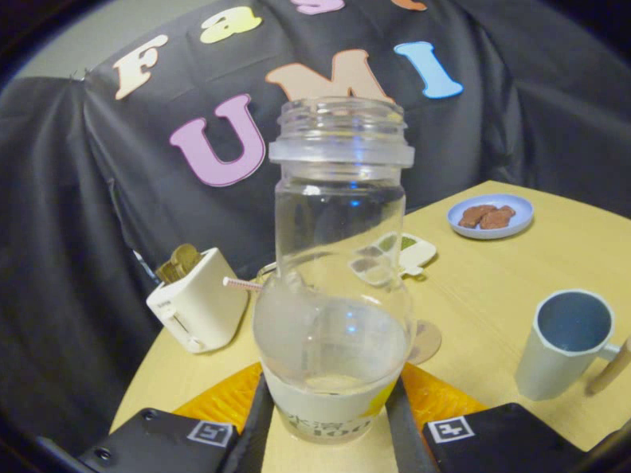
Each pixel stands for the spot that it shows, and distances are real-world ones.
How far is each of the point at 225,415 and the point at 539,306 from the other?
0.236 metres

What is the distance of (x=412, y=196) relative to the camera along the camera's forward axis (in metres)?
0.798

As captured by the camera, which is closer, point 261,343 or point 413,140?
point 261,343

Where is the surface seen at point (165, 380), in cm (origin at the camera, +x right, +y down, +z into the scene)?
(-31.3, 31.8, 38.2)

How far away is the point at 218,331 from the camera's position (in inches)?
16.63

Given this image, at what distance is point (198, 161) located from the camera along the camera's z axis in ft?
2.469

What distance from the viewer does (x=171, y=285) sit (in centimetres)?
40.2

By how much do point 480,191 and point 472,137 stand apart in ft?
0.790

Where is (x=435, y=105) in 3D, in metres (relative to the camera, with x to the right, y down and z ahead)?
(0.389, -0.522, 0.711)

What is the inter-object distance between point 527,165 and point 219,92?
3.849 ft

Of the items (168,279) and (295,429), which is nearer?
(295,429)

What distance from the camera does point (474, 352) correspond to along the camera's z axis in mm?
233

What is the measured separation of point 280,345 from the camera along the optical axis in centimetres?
8.1

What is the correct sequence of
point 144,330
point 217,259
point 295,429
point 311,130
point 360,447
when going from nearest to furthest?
1. point 311,130
2. point 295,429
3. point 360,447
4. point 217,259
5. point 144,330

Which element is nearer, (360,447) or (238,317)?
(360,447)

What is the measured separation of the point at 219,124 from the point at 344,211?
828mm

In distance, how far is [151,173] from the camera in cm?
75.1

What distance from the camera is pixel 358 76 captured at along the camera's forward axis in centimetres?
68.4

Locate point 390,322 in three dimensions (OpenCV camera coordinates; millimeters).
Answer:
(25, 33, 80)

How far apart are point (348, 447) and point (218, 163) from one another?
33.14 inches

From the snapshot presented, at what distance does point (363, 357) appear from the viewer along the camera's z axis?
0.077 m

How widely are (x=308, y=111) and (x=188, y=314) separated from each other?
0.442 metres

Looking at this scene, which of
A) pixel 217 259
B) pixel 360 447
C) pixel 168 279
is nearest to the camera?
pixel 360 447
